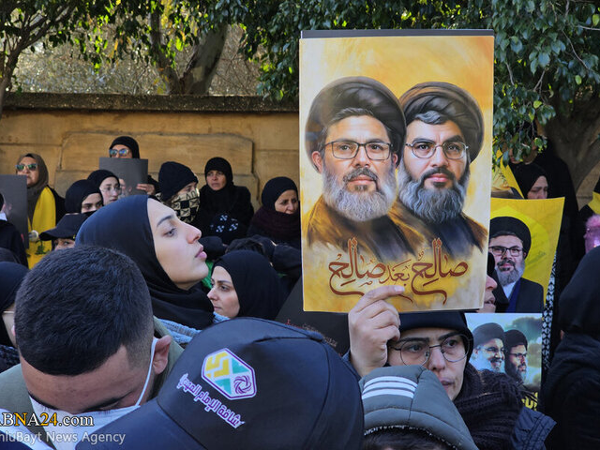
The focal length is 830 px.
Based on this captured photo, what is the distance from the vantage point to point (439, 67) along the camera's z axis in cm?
279

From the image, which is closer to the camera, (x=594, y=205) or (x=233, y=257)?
(x=233, y=257)

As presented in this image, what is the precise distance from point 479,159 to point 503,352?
112 cm

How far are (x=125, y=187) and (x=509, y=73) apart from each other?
3.24 metres

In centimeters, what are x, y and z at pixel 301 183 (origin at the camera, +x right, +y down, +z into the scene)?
(0, -14, 277)

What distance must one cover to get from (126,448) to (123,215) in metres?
1.41

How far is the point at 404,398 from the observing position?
1.64m

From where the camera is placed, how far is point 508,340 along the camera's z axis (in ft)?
11.7

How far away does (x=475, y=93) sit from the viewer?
2801 millimetres

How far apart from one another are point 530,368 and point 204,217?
12.9ft

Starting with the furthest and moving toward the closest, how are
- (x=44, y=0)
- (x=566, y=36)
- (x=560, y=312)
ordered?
1. (x=44, y=0)
2. (x=566, y=36)
3. (x=560, y=312)

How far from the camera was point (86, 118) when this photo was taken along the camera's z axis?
8.89 meters

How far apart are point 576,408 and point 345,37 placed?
1.58m

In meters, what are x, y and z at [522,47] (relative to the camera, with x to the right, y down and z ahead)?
(1.25, -1.00, 4.64)

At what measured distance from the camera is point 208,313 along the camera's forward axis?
2.78 meters

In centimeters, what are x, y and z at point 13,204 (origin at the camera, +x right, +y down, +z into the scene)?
(-209, -15, 608)

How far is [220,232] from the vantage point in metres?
6.35

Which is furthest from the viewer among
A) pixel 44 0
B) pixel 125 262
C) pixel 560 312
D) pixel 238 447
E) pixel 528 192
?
pixel 44 0

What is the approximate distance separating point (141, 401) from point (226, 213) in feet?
17.6

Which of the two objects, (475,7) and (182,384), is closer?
(182,384)

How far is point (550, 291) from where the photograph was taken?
4.75 meters

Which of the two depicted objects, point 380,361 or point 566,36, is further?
point 566,36

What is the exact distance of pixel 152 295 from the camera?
2527 mm
